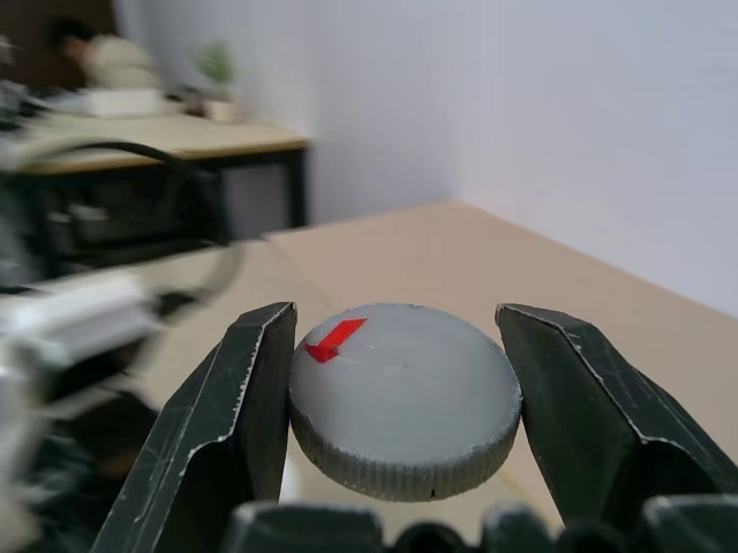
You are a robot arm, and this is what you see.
how wide would u say the lid is
Use centimeters. No need to be exact. Answer: Best guess: 4 cm.
Depth of the lid from the viewer (centimeters)? No need to be exact. Answer: About 8 cm from the camera.
